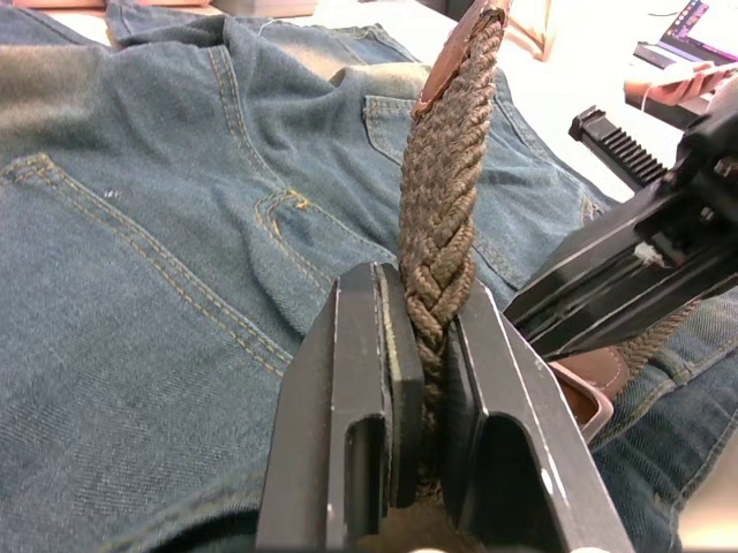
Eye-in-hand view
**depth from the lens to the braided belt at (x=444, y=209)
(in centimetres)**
Estimated at 7.2 centimetres.

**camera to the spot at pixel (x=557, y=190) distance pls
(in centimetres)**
Maybe 35.0 centimetres.

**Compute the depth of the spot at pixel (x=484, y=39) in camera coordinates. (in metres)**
It's about 0.079 metres away.

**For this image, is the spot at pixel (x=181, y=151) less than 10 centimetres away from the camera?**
No

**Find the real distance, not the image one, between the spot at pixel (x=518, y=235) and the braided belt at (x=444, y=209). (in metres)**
Around 0.231 metres, point to point.

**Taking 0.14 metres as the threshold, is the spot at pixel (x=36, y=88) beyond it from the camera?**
Yes

